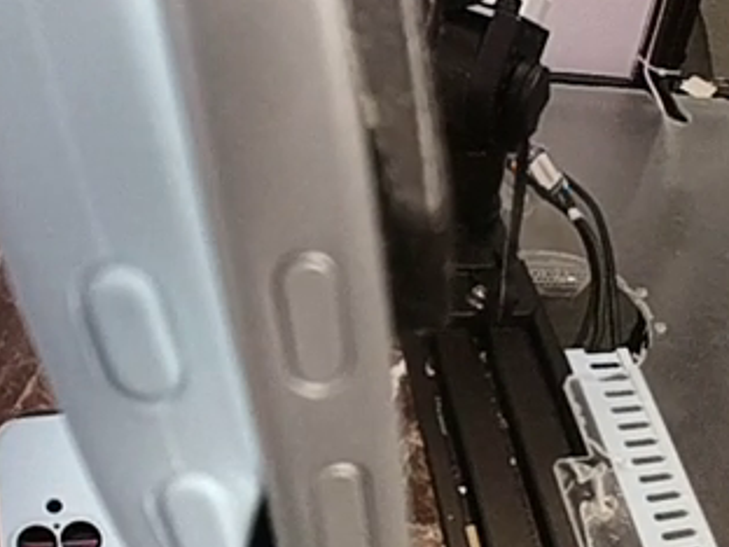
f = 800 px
what is distance of the spot at column 461, row 328 to the camera Answer: approx. 43.1 centimeters
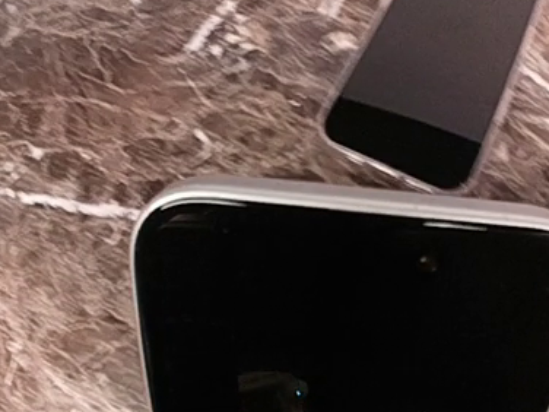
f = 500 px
what is distance of the spot at column 175, row 228 to the camera Answer: approx. 8.0 centimeters
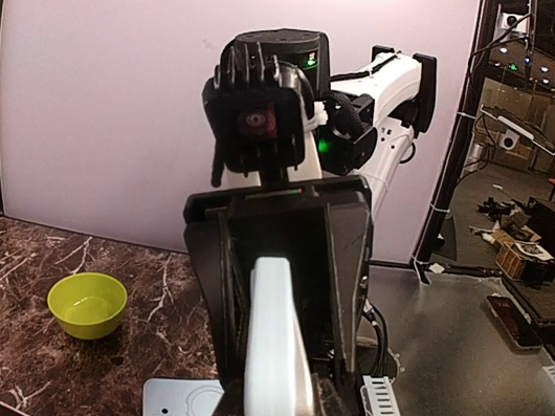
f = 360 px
what is distance of the spot at column 518, row 17 to the camera Answer: approx. 50.3 centimeters
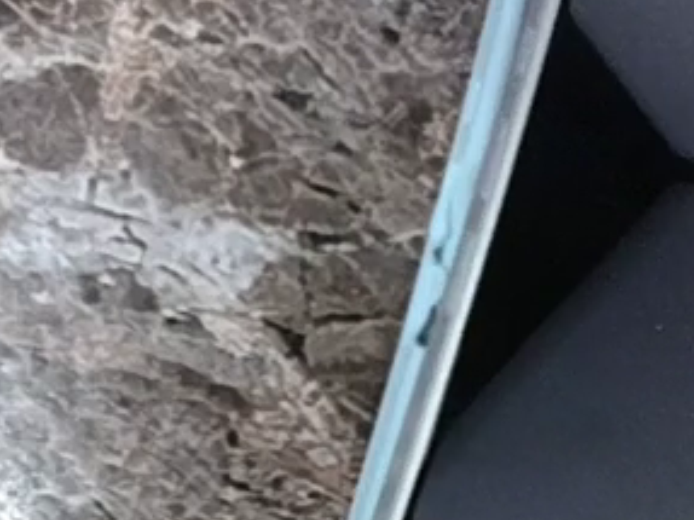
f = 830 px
what is distance of the spot at column 39, row 262 to the camera Answer: approx. 10.9 centimeters
